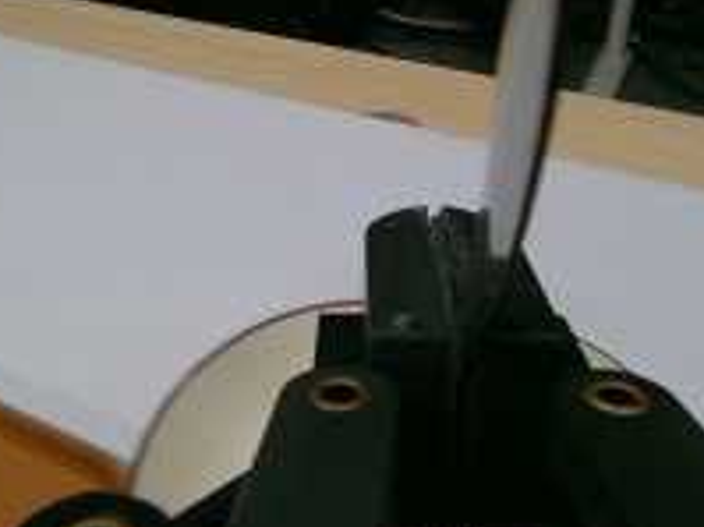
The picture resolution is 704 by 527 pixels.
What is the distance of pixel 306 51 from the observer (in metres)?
0.536

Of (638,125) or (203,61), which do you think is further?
(203,61)

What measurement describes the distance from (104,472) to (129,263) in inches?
4.55

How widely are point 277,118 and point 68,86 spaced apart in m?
0.145

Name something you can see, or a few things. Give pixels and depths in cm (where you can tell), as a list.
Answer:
- plate (228,415): 23.1 cm
- handle (528,90)

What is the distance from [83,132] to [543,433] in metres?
0.417

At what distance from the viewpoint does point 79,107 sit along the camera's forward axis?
464 mm

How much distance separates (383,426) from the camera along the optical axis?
2.69 inches

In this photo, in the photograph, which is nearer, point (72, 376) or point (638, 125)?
point (72, 376)

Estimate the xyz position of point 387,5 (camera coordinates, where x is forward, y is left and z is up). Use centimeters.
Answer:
(174.9, -8.3, 59.9)

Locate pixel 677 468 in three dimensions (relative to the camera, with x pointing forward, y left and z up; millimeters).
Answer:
(62, -26, -16)

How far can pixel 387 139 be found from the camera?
0.421 meters

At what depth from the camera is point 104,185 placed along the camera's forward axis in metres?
0.409

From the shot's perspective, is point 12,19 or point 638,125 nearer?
point 638,125

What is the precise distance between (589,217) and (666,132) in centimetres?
11.7

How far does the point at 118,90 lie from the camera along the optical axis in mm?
476

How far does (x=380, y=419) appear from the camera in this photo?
0.069m

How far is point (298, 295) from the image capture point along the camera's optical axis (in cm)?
34.5
